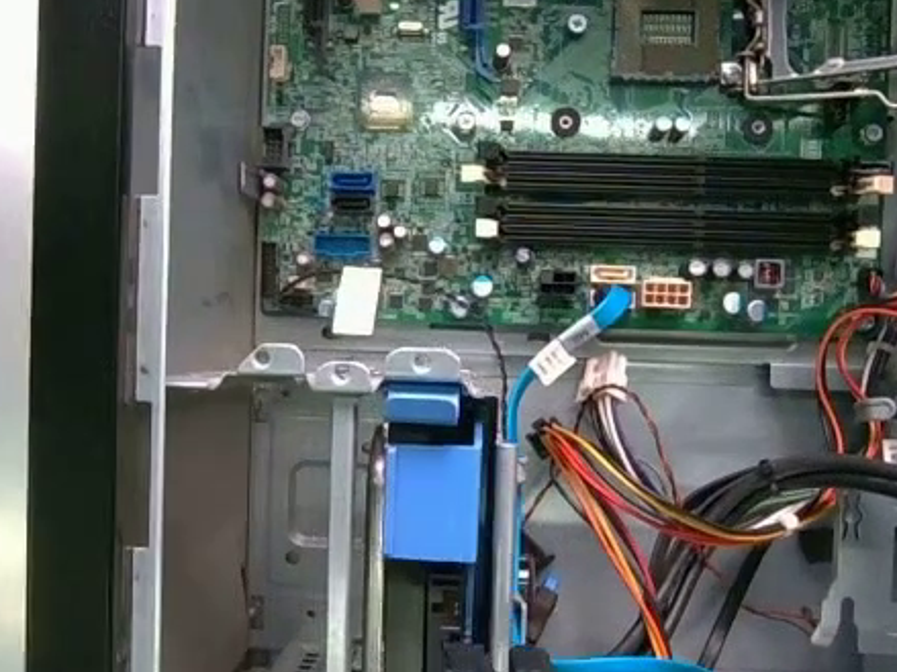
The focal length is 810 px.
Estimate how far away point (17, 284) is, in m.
0.347
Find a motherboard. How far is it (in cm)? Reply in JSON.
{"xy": [558, 82], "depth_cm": 31.7}
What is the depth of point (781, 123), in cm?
31.3
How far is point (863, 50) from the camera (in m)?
0.309
